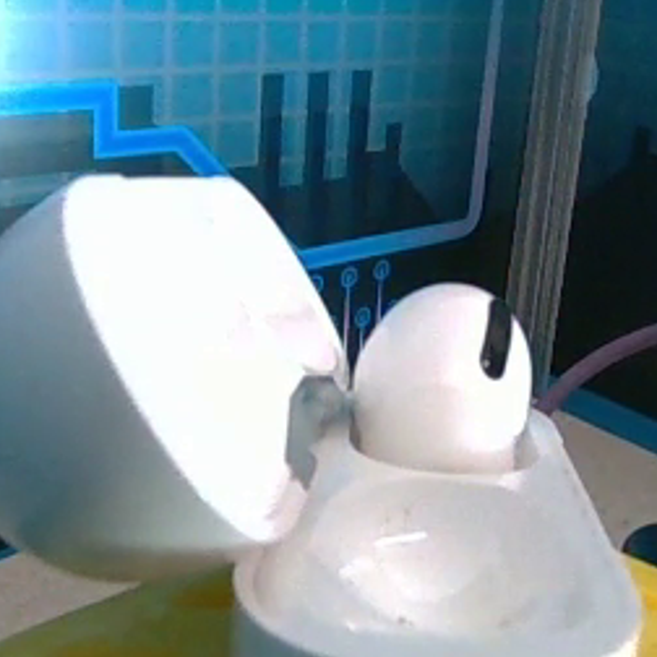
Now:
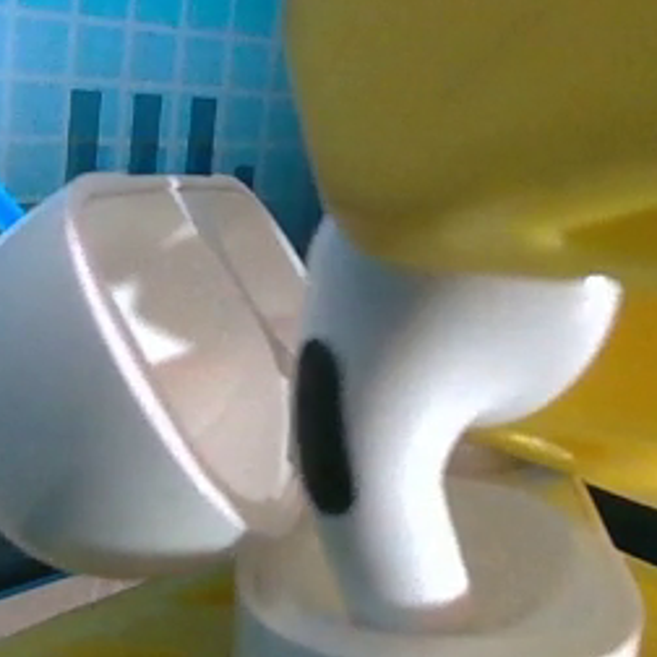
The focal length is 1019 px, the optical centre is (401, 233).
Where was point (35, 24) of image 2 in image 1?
[234, 26]
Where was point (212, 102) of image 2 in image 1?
[368, 74]
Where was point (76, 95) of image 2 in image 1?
[266, 78]
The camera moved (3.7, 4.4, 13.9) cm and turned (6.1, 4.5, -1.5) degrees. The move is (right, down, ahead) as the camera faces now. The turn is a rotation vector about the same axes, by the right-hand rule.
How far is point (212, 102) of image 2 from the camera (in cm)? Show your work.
Same point in image 1: (368, 74)
Lens distortion: small
With the camera's turn undone = (368, 74) rotated by (-6.1, -4.5, 1.5) degrees = (291, 181)
Shift in x = 291 - 212 = 79 px
Pixels from centre = 291 - 401 = -110 px
Depth = (focal length * move right - pixels from centre * move ahead) / shift = (1019 * 3.7 - (-110) * 13.9) / 79 = (3770.3 - (-1529)) / 79 = 5299.3 / 79 = 67.1 cm
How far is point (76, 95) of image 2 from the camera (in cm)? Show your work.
Same point in image 1: (266, 78)
Lens distortion: small
With the camera's turn undone = (266, 78) rotated by (-6.1, -4.5, 1.5) degrees = (188, 182)
Shift in x = 188 - 76 = 112 px
Pixels from centre = 188 - 401 = -213 px
Depth = (focal length * move right - pixels from centre * move ahead) / shift = (1019 * 3.7 - (-213) * 13.9) / 112 = (3770.3 - (-2960.7)) / 112 = 6731 / 112 = 60.1 cm
